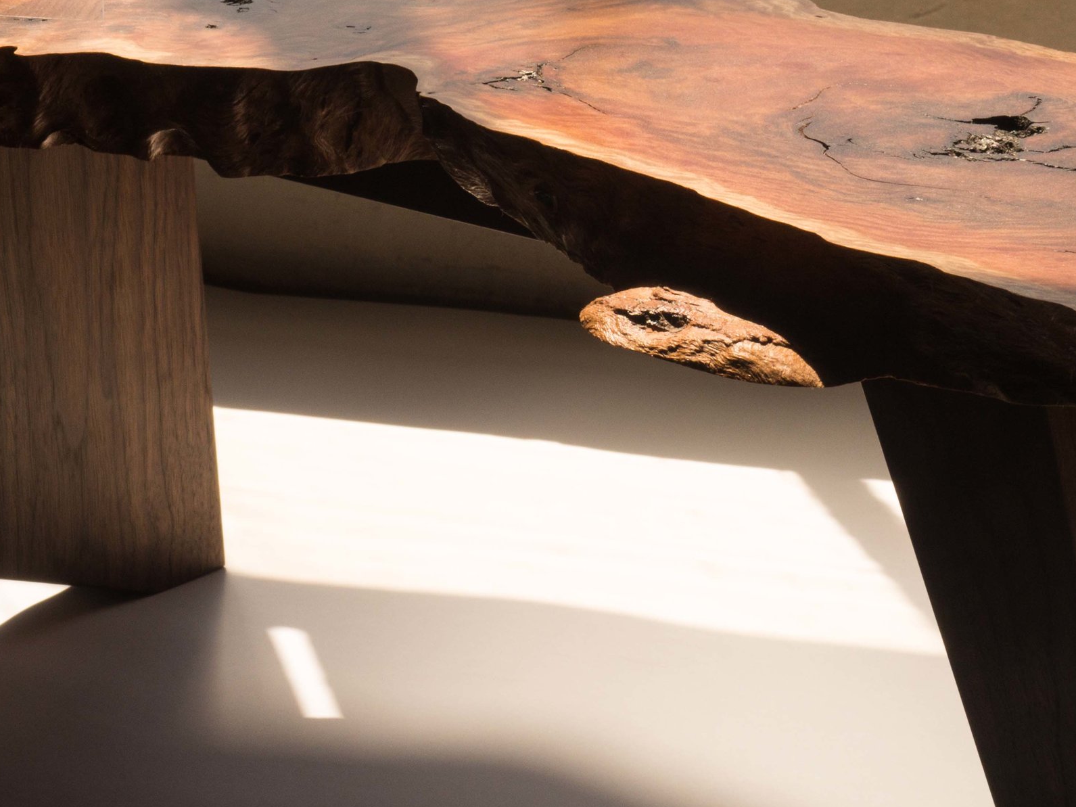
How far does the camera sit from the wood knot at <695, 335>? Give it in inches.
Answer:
44.6 inches.
